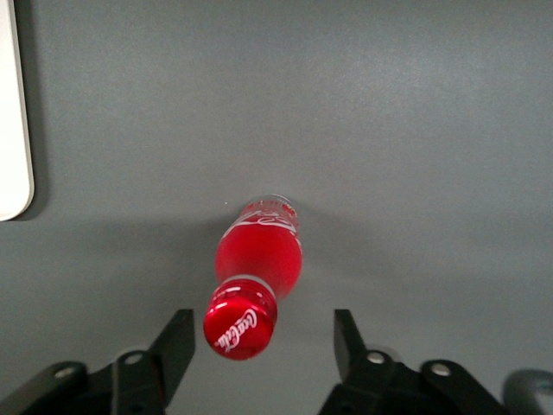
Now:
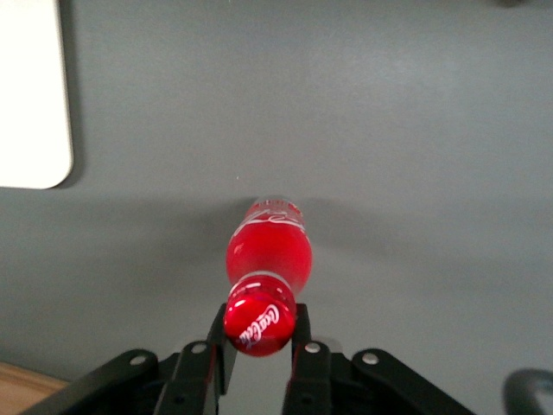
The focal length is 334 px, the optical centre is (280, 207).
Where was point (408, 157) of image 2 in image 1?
[428, 173]
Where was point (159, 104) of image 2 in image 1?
[133, 119]
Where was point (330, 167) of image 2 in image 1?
[335, 187]
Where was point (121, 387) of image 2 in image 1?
on the gripper
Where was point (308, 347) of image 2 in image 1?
on the gripper
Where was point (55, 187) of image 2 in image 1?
[14, 219]
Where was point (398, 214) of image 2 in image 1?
[420, 241]
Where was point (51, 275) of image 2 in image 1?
[11, 322]
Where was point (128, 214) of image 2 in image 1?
[100, 249]
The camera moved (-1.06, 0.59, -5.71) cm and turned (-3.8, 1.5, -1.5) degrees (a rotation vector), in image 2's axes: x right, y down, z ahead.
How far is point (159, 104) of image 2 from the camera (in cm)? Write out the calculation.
Same point in image 1: (133, 119)
Lens distortion: small
Without the rotation = (133, 119) rotated by (3.8, -1.5, 1.5) degrees = (122, 90)
Shift in x = 122 − 159 = -37 px
Pixels from centre = 122 − 280 = -158 px
Depth = (focal length × move right − pixels from centre × move ahead) / shift = (334 × (-1.06) − (-158) × (-5.71)) / (-37) = (-354.04 − 902.18) / (-37) = -1256.22 / (-37) = 34.0 cm
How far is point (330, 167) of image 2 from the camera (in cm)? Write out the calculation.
Same point in image 1: (335, 187)
Lens distortion: small
Without the rotation = (335, 187) rotated by (3.8, -1.5, 1.5) degrees = (327, 166)
Shift in x = 327 − 330 = -3 px, too small to triangulate
Estimated depth ≈ 35.6 cm
